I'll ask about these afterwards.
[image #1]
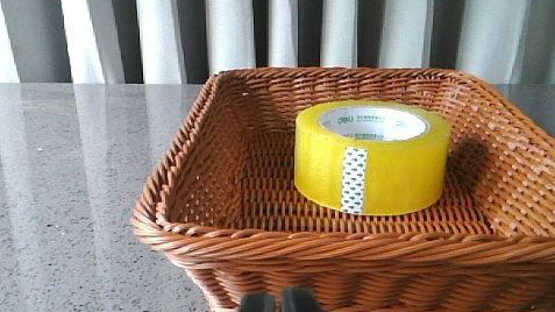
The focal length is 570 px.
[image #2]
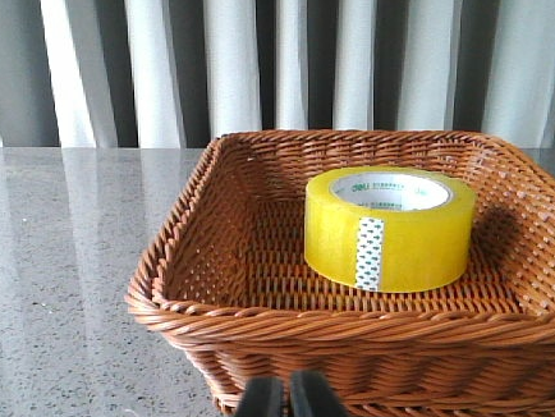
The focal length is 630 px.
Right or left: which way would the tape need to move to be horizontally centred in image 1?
left
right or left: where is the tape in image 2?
right
